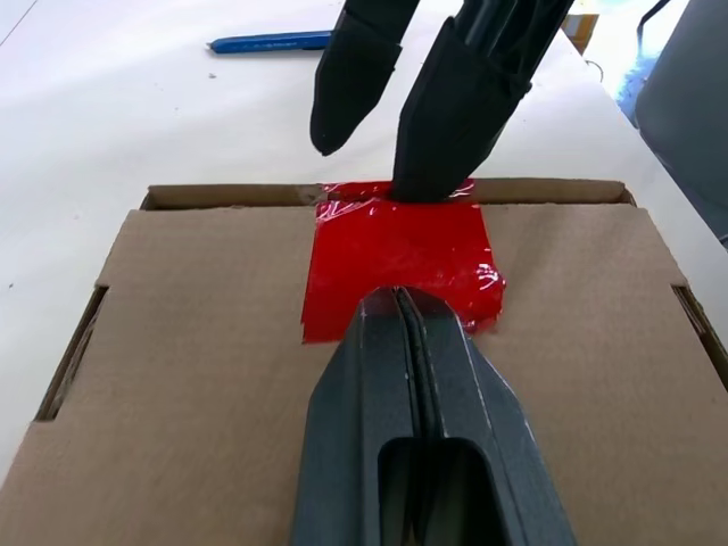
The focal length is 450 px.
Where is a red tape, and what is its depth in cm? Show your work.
Location: (398, 256)
Endpoints: (309, 264), (492, 252)
Size in the image = √((492 - 309)² + (264 - 252)²) = 183 px
Real size ≈ 4.7 cm
Distance from the camera = focal length × real size / size in the image = 450 × 4.7 / 183 = 11.6 cm
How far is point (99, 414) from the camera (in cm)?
9.1
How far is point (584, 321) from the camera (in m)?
0.105
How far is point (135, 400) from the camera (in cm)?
9.4
